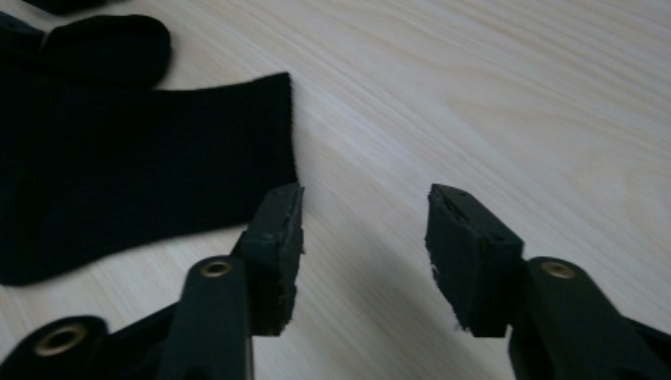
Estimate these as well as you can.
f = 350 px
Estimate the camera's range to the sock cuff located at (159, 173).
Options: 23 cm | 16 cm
16 cm
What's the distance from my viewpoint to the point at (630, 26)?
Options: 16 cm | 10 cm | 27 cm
16 cm
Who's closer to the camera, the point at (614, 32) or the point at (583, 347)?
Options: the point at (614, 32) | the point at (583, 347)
the point at (583, 347)
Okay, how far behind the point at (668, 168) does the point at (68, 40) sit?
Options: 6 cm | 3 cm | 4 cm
6 cm
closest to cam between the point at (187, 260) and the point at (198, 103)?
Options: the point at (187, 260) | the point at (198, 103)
the point at (187, 260)
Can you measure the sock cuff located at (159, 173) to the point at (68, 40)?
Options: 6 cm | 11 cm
11 cm
